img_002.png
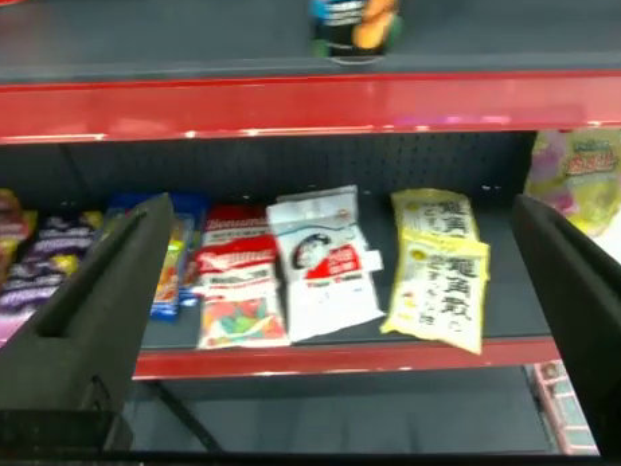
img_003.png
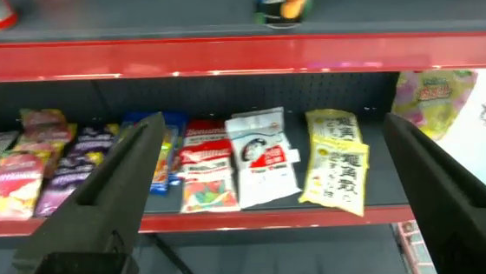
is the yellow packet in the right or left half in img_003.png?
right
